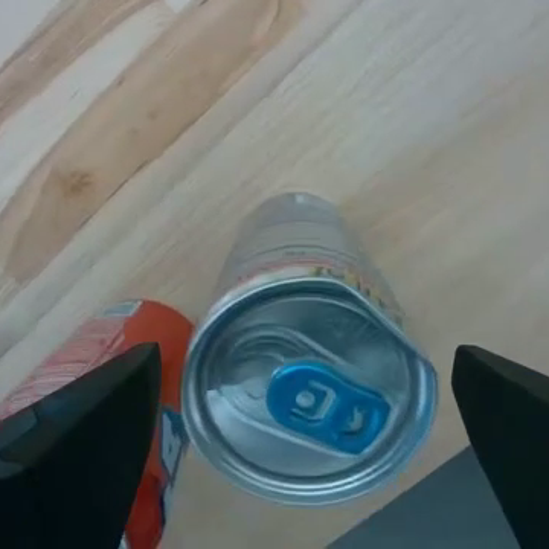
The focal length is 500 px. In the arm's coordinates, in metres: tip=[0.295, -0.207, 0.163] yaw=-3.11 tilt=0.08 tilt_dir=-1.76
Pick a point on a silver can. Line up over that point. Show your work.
Silver can: at (308, 380)
Where the gripper would land: (309, 365)
Offset right in the picture ≈ -0.001 m
Offset up in the picture ≈ 0.001 m
Picture right, in the arm's axes = (cos(yaw), sin(yaw)) = (cos(-3.11), sin(-3.11)) = (-1.000, -0.032)
Picture up, in the arm's axes = (-sin(yaw), cos(yaw)) = (0.032, -1.000)
Move = offset right × picture right + offset up × picture up = -0.001 × (-1.000, -0.032) + 0.001 × (0.032, -1.000) = (0.001, -0.001) m
Goal = tip + move = (0.295, -0.207) + (0.001, -0.001) = (0.296, -0.208) m
Distance to move = √(0.001² + (-0.001)²) = 0.001 m
Lined up before the move (within 0.02 m)? 0.001 < 0.02, so yes
